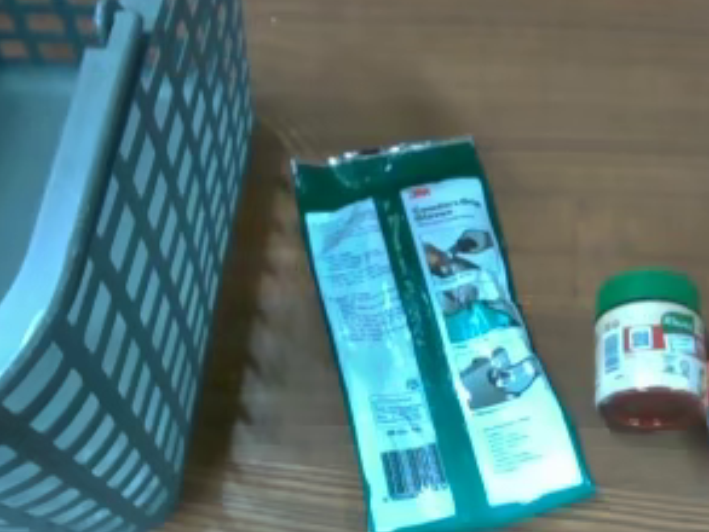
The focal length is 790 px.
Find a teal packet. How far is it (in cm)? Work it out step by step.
Pixel: (463, 429)
Edge pixels: (337, 357), (521, 317)
Apparent size = √((521 - 337)² + (357 - 317)²) = 188 px
Physical size ≈ 12.3 cm
Depth = focal length · physical size / apparent size = 790 · 12.3 / 188 = 51.7 cm
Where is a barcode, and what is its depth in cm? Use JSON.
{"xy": [414, 470], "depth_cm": 47.3}
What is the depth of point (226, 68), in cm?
43.9
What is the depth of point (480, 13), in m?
0.675
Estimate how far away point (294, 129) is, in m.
0.612
